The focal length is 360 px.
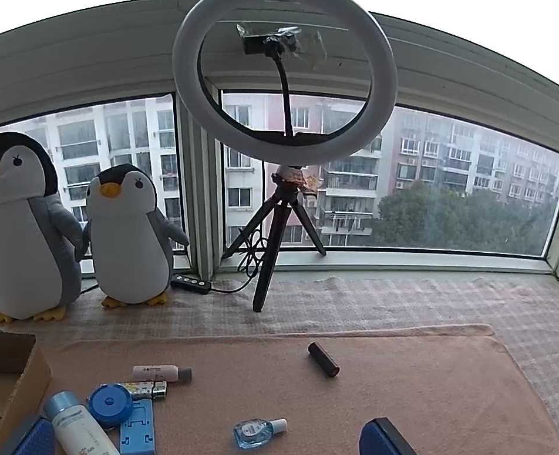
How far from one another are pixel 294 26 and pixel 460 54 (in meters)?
0.278

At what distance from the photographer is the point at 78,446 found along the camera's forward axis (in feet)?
0.851

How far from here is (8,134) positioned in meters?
0.428

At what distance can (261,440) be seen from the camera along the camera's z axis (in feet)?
1.033

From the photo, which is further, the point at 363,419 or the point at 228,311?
the point at 228,311

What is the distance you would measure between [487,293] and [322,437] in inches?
19.87

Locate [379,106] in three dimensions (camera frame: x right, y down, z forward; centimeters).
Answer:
(11.9, -14.3, 39.7)

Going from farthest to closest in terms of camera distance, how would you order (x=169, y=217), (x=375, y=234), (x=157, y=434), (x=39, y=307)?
(x=375, y=234)
(x=169, y=217)
(x=39, y=307)
(x=157, y=434)

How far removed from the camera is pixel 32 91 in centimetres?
42.8

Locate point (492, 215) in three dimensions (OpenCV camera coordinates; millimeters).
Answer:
(490, -56, 735)

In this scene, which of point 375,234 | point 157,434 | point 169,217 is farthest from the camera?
point 375,234

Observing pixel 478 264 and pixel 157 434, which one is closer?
pixel 157 434

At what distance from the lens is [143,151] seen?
0.562 m

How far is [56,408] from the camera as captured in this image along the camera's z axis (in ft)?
0.960

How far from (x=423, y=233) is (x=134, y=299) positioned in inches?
22.49

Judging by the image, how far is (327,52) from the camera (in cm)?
47.6

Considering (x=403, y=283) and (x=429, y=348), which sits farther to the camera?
(x=403, y=283)

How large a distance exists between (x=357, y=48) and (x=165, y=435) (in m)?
0.559

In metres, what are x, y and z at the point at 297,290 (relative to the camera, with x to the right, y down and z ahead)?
(0.031, 0.103, 0.597)

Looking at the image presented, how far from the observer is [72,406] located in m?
0.302

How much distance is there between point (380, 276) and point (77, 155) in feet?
1.898

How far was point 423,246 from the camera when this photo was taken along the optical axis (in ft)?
2.407

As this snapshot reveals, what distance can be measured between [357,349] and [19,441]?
45.4 centimetres
